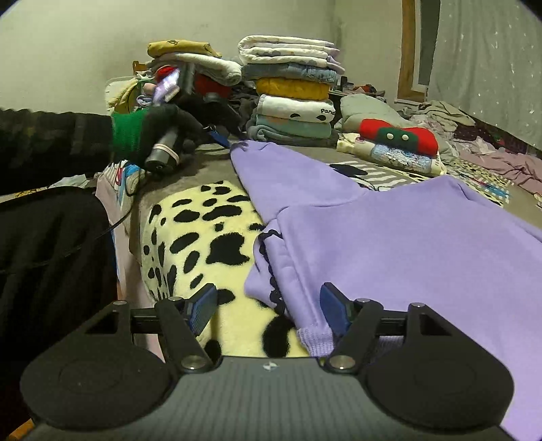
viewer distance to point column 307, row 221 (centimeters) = 21.1
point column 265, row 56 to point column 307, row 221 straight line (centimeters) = 46.7
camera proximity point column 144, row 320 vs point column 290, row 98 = point column 144, row 320
